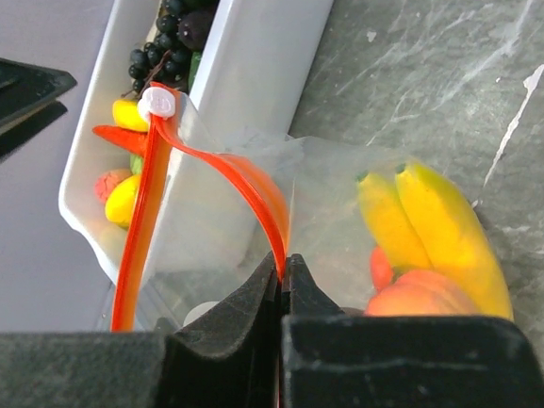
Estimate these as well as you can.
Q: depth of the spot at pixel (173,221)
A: 39.2 centimetres
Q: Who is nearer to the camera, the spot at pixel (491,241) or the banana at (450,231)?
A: The banana at (450,231)
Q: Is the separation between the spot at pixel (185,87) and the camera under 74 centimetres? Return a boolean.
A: True
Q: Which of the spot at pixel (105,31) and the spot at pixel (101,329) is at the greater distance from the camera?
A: The spot at pixel (101,329)
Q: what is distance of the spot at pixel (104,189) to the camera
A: 58.9 centimetres
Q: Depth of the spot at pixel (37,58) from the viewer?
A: 57.6 centimetres
